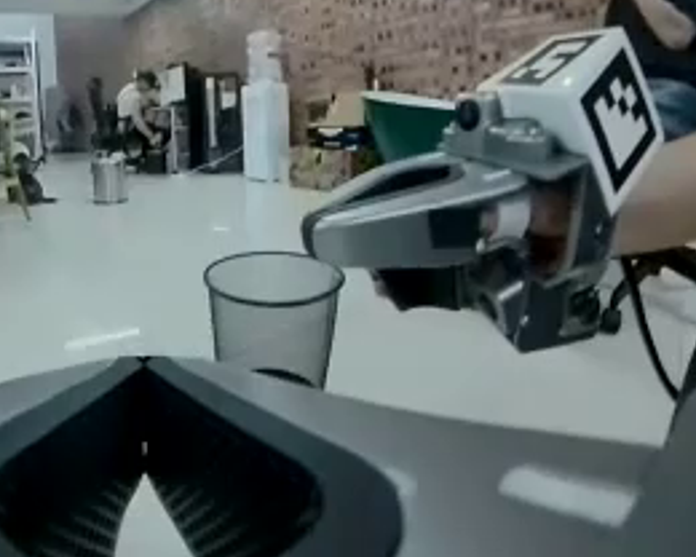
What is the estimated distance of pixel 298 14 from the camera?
3.09 meters

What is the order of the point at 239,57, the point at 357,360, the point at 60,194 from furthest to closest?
1. the point at 239,57
2. the point at 60,194
3. the point at 357,360

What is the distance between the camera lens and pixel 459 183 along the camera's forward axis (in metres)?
0.21

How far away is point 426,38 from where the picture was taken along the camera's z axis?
2.61 m

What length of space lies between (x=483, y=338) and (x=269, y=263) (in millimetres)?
616

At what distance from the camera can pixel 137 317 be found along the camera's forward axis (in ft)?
3.31

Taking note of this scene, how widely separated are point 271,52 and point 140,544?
11.135 ft

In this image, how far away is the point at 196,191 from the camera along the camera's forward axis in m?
2.88

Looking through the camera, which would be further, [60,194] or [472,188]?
[60,194]

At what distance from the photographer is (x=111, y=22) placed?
195.81 inches

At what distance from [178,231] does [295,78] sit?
218.1 cm

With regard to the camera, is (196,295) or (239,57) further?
(239,57)

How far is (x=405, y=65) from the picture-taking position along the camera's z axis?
2752 mm

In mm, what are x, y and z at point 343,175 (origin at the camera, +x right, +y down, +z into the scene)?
(-3, -696, 2857)

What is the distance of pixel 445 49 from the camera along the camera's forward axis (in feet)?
8.41

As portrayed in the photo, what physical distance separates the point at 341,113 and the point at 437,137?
0.88 m

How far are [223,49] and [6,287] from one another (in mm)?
3714

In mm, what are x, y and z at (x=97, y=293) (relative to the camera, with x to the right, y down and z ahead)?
(-743, 80, 1102)

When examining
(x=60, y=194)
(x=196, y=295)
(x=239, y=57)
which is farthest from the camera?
(x=239, y=57)

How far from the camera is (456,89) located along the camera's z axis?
261.9 cm

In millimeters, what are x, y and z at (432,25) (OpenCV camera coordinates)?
(686, -1600, 2550)

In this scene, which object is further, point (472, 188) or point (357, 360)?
point (357, 360)

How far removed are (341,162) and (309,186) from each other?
1.152 feet
